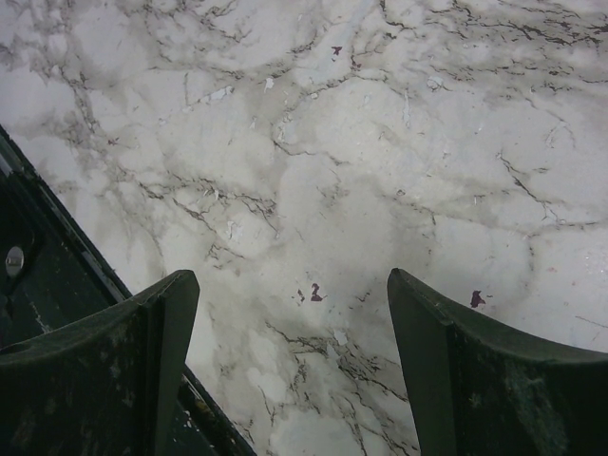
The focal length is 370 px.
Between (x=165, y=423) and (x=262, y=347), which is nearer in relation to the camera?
(x=165, y=423)

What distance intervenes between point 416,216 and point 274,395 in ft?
0.403

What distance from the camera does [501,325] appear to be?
0.290ft

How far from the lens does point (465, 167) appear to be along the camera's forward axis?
0.561 ft

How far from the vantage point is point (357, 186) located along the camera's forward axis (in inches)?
7.69

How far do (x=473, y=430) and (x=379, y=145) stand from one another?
5.73 inches

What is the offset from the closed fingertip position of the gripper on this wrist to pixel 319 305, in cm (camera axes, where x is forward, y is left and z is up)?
(4.8, -1.2, -2.0)

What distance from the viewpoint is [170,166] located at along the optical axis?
26.6cm

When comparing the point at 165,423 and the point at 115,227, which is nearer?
the point at 165,423

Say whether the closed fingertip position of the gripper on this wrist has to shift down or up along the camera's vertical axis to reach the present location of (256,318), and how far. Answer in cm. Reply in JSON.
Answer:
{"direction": "down", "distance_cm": 3.1}

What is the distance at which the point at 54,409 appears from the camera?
0.214 ft

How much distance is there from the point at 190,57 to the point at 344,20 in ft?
0.400

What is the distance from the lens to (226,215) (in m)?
0.235

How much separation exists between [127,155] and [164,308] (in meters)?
0.219

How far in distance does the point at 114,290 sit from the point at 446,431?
265mm

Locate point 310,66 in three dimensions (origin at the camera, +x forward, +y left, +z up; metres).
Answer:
(0.219, -0.002, 0.097)

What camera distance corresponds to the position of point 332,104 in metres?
0.209

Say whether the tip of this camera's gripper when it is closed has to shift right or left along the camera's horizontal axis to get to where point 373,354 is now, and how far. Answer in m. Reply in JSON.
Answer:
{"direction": "right", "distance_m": 0.038}

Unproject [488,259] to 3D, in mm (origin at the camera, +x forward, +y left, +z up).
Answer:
(162, -79, -13)

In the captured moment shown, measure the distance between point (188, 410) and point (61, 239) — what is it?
19.8 centimetres

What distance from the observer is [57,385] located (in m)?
0.066

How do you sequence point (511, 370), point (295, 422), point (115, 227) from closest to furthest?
1. point (511, 370)
2. point (295, 422)
3. point (115, 227)

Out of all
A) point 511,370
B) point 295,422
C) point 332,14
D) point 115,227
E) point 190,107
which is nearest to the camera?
point 511,370

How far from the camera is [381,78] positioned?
0.196 metres

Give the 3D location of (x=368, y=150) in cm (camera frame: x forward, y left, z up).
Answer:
(19.5, -3.2, 4.2)

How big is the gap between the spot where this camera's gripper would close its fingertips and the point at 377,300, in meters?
0.055
